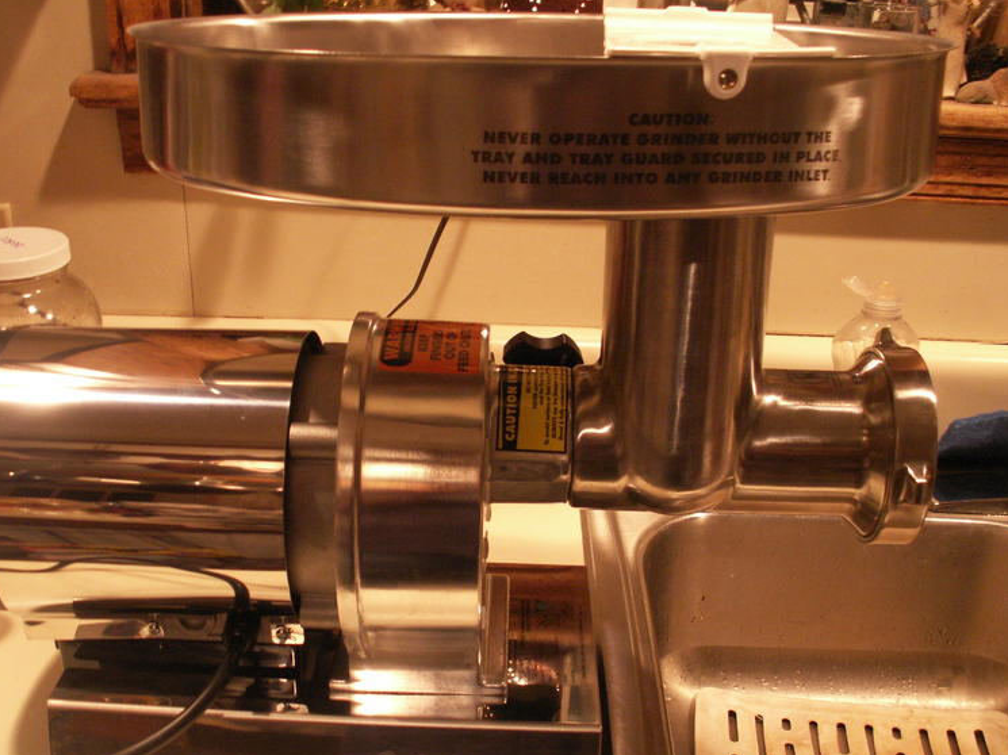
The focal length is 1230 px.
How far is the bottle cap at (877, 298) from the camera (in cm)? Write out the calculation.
Edge pixels: (846, 288), (900, 299)
Actual span: about 4.5 cm
Span in pixels = sqrt((900 - 846)^2 + (299 - 288)^2) = 55 px
Distance = focal length * actual span / span in pixels = 1230 * 4.5 / 55 = 100.6 cm
